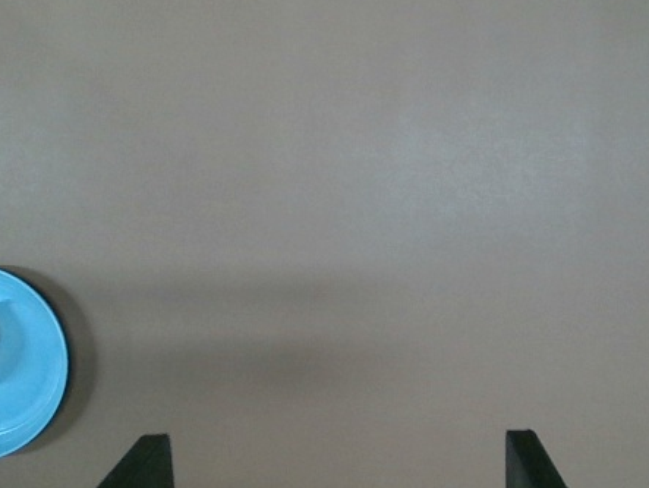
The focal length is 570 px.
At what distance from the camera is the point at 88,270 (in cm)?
60.7

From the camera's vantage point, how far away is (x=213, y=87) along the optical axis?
23.06 inches

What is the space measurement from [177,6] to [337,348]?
0.38 m

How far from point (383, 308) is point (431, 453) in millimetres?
160

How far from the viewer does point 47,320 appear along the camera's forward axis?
0.60 meters

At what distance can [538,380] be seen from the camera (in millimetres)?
570

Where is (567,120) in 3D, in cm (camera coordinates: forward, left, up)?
(55.4, -24.8, 12.5)

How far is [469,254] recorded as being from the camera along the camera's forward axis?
0.57 metres

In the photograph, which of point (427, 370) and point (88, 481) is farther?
point (88, 481)

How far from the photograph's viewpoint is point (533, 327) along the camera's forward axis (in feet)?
1.86

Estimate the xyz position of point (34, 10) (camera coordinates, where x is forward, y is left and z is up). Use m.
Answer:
(0.599, 0.294, 0.238)

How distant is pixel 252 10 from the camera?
1.896ft

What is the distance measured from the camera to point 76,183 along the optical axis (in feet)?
1.98

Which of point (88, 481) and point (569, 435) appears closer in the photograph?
point (569, 435)

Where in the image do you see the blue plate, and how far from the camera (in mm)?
[9, 392], 610 mm

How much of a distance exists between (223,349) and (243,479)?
0.455ft

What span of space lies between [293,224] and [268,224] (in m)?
0.03
